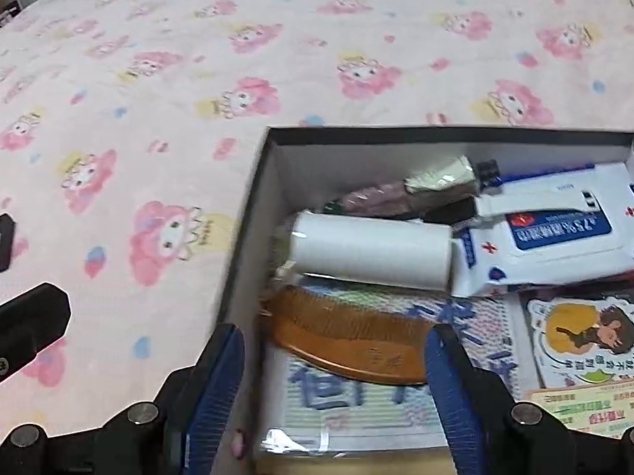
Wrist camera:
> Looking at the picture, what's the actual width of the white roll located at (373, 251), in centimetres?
Something like 4.0 centimetres.
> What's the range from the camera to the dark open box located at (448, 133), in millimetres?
I'd say 278 millimetres.
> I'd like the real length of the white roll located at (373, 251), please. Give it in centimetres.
Probably 10.0 centimetres.
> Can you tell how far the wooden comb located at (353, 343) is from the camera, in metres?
0.243 metres or so.
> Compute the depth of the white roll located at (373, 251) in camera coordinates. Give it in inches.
9.9 inches from the camera.
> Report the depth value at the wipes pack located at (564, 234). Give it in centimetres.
24.8 centimetres or so.
